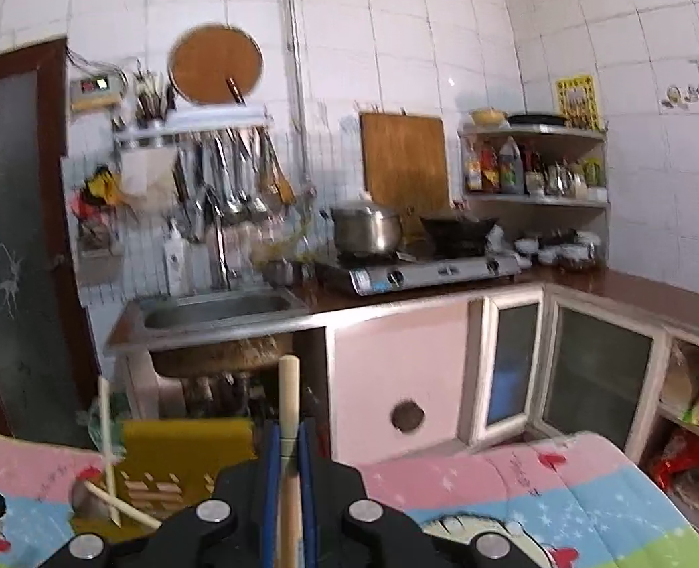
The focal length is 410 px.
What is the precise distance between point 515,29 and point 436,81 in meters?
0.788

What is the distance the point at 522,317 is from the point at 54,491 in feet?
4.955

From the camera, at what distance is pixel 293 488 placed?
0.352 ft

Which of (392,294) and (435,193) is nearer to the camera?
(392,294)

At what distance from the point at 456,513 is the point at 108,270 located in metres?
1.466

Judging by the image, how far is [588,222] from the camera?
1.790 metres

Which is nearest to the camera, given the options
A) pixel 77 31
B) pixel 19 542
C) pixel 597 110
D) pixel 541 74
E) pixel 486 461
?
pixel 19 542

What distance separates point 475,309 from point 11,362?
1846mm

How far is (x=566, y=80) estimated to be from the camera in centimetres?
175.0

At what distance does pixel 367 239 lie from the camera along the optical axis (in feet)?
4.446

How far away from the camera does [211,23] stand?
136.8 centimetres

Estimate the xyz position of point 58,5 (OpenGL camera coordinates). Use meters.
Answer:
(-1.106, 1.205, -1.081)

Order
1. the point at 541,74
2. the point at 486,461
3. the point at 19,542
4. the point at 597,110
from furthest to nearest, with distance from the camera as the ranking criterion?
1. the point at 541,74
2. the point at 597,110
3. the point at 486,461
4. the point at 19,542

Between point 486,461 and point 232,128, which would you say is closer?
point 486,461

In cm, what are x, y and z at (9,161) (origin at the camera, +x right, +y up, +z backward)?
(-128.4, 52.7, -114.6)

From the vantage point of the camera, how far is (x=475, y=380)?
1449 mm

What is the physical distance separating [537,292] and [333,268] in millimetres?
791

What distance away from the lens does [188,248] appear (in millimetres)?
1448

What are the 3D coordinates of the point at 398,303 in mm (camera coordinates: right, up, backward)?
(146, -55, -1219)

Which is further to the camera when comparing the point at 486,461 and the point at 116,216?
the point at 116,216

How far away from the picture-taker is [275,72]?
1509mm

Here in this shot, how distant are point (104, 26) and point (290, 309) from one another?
4.462 ft

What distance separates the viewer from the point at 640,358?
110.1 cm
